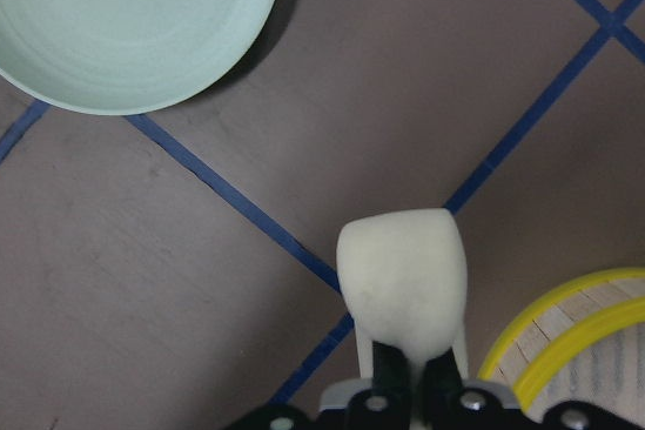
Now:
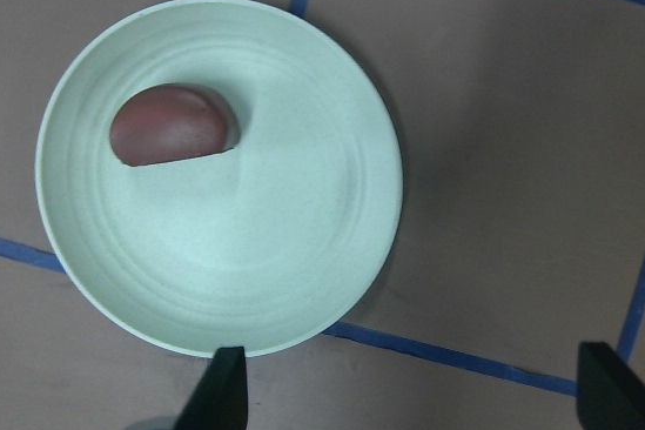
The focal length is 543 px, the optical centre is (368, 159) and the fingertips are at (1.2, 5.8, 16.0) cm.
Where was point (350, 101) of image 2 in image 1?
out of view
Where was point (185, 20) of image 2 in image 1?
out of view
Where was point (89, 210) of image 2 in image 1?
out of view
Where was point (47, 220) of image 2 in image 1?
out of view
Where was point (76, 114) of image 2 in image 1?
out of view
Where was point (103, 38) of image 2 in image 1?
out of view
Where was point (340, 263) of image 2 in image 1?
[184, 73]
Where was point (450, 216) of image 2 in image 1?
[302, 80]
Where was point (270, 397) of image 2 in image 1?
[67, 166]
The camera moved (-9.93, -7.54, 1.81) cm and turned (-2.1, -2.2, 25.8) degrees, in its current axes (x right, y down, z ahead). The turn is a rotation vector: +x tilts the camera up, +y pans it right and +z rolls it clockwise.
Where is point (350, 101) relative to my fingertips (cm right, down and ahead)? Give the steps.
Same point in image 1: out of view, so can't triangulate
Depth ≈ 30.9 cm
Right of the camera = (x - centre x) × depth / focal length = (350 - 368) × 30.9 / 543 = -1.0 cm
Down from the camera = (y - centre y) × depth / focal length = (101 - 159) × 30.9 / 543 = -3.3 cm
Offset = (right, down, depth) - fingertips = (-1.0, -3.3, 30.9) - (1.2, 5.8, 16.0) = (-2.2, -9.1, 14.9) cm
If I closed now, would that point be between the fingertips? no
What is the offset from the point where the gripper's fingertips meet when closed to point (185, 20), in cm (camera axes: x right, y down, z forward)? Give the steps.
Same point in image 1: out of view, so can't triangulate
Depth ≈ 29.8 cm
Right of the camera = (x - centre x) × depth / focal length = (185 - 368) × 29.8 / 543 = -10.0 cm
Down from the camera = (y - centre y) × depth / focal length = (20 - 159) × 29.8 / 543 = -7.6 cm
Offset = (right, down, depth) - fingertips = (-10.0, -7.6, 29.8) - (1.2, 5.8, 16.0) = (-11.2, -13.4, 13.8) cm
If I closed now, would that point be between the fingertips? no
